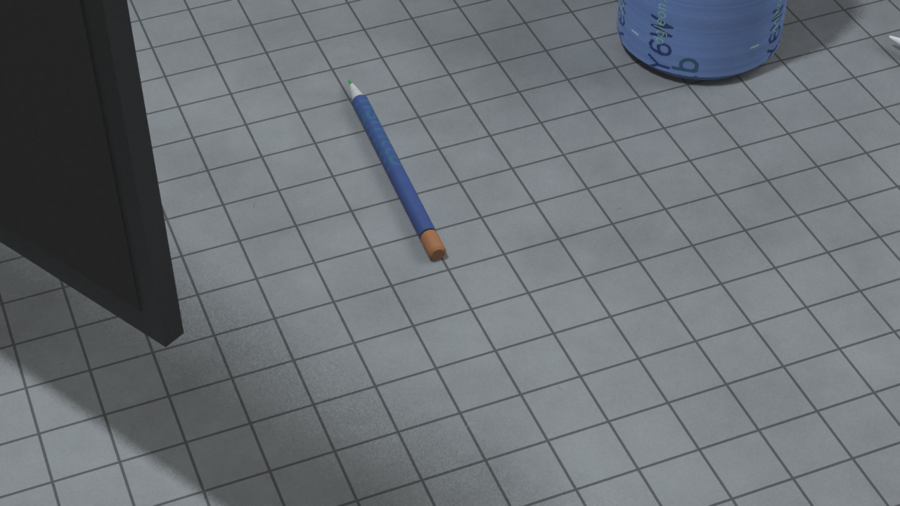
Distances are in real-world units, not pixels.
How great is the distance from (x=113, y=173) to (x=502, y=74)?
1.013ft

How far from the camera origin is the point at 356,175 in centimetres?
70.6

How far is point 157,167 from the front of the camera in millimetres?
711

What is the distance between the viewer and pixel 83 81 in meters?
0.462

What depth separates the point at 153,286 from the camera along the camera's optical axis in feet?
1.654

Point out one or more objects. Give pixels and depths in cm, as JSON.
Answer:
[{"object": "pen", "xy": [397, 175], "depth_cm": 69.4}]

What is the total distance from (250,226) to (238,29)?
14.2cm

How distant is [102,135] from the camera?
1.548 feet

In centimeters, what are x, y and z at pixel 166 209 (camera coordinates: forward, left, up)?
(69.1, 11.9, 1.8)

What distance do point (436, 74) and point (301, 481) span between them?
0.243 meters

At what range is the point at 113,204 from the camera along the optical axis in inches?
19.32

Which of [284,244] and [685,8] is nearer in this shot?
[284,244]

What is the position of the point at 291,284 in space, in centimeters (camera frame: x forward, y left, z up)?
(65.7, 6.3, -1.2)

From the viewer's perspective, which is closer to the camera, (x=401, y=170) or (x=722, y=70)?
(x=401, y=170)

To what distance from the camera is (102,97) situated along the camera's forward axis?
1.512 feet

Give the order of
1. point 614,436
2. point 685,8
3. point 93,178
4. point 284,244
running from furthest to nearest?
point 685,8 → point 284,244 → point 614,436 → point 93,178

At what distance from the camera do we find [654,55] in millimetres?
746

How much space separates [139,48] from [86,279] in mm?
267
